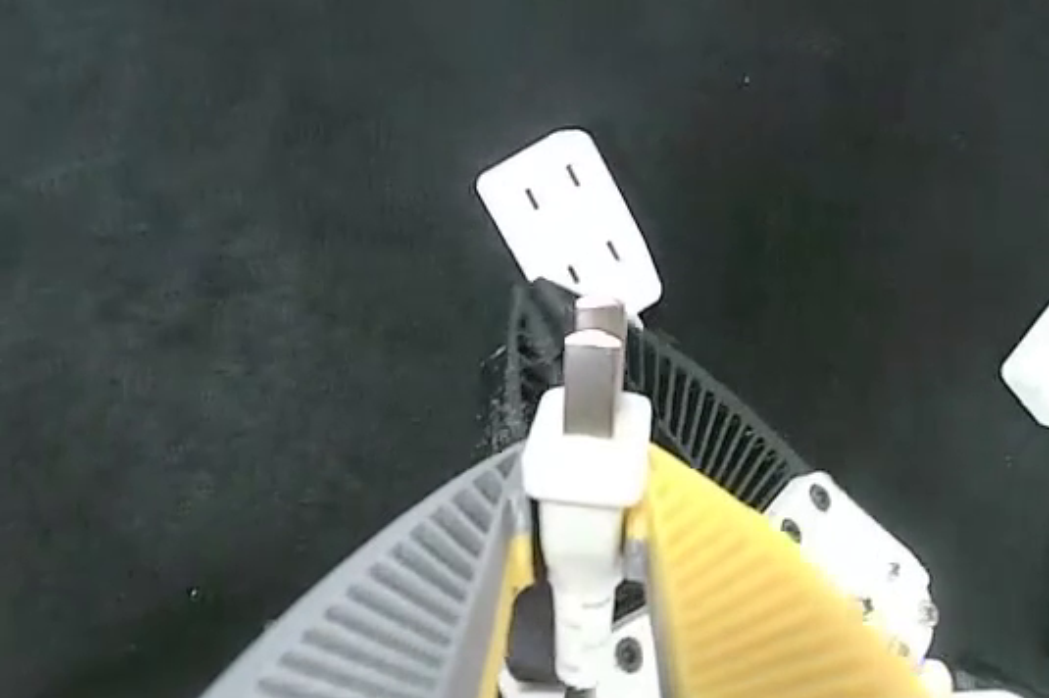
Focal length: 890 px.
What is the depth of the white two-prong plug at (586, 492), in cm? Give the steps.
Physical size: about 1.5 cm
Edges: (525, 486), (638, 498)
Apparent size = sqrt((638 - 525)^2 + (498 - 486)^2) = 114 px
Distance from the camera = focal length * physical size / apparent size = 890 * 1.5 / 114 = 11.7 cm
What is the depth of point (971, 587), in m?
0.316
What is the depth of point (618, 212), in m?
0.246
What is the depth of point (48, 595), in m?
0.222
